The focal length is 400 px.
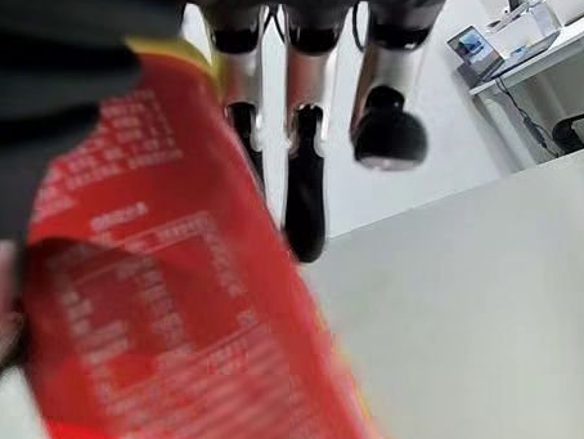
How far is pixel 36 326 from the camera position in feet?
0.250

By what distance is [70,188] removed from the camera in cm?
7.9

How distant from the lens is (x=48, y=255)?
3.05 inches

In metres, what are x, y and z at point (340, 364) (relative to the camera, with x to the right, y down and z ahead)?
(0.011, 0.032, 0.091)

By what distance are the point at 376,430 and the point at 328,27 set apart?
10.3 cm

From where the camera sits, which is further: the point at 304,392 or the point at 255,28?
the point at 255,28

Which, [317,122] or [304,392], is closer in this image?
[304,392]

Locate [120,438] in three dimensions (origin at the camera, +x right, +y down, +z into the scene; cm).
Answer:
(-3.2, 4.0, 7.5)

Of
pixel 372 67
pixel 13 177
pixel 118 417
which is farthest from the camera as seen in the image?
pixel 372 67

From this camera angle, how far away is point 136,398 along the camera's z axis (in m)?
0.076

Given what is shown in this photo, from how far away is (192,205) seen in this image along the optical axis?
8.6cm

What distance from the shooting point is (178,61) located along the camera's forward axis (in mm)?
91

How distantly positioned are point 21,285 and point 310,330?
56 mm

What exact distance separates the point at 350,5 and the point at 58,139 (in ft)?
0.215

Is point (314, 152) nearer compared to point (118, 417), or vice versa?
point (118, 417)

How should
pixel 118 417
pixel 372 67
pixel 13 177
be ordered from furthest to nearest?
pixel 372 67, pixel 118 417, pixel 13 177

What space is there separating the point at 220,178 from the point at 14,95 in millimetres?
47

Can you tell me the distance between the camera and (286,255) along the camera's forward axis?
0.094 m

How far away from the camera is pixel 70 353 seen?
7.6 cm

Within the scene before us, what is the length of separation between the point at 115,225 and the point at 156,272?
0.013 m

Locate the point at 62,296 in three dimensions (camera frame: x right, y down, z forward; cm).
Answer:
(-4.4, 1.5, 7.7)

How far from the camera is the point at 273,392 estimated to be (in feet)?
0.271

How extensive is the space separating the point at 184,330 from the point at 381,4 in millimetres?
80
